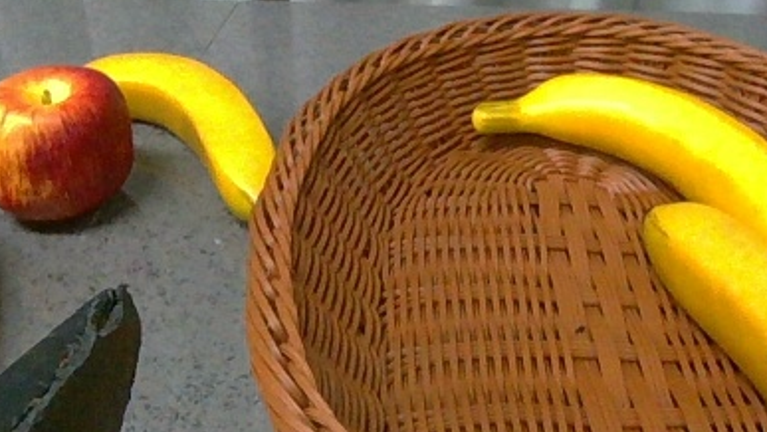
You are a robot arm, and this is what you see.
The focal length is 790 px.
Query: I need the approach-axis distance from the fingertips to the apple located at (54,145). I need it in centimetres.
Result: 22.3cm.
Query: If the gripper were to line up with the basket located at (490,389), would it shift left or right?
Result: Right.
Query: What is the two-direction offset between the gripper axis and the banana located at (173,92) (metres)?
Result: 0.114m left, 0.126m down.
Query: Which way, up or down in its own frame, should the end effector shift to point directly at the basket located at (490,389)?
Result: Down.
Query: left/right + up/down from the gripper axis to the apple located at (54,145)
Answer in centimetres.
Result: 14.9cm left, 11.3cm down.
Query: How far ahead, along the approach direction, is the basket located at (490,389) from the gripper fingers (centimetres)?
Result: 11.8cm.
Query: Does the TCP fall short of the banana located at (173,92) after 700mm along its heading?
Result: No.
